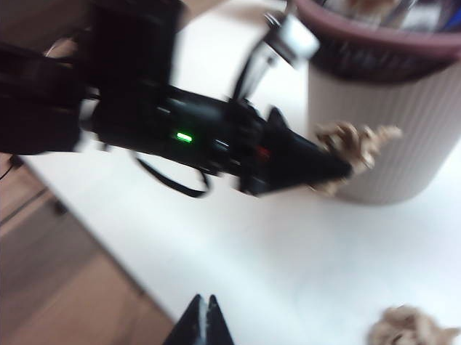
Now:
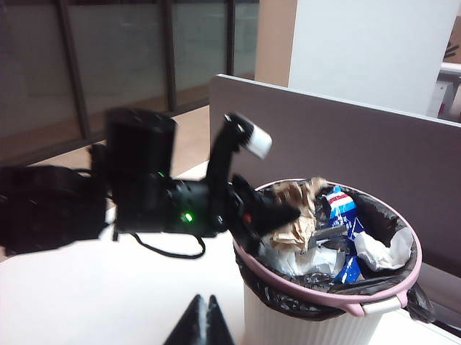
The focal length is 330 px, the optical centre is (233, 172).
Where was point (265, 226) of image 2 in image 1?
moved
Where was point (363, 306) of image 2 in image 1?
out of view
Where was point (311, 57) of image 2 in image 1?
out of view
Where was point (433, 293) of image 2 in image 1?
out of view
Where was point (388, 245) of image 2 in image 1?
out of view
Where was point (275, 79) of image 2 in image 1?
out of view
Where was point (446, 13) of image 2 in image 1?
out of view
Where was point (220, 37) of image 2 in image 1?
out of view
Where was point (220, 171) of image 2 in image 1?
moved
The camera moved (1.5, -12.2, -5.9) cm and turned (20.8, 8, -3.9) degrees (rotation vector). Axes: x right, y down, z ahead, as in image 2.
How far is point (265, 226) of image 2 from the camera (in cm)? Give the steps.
In image 1: it moved, so can't triangulate
Estimated depth: about 34.2 cm
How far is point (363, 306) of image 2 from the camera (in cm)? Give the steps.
In image 1: out of view, so can't triangulate
Estimated depth: about 35.1 cm
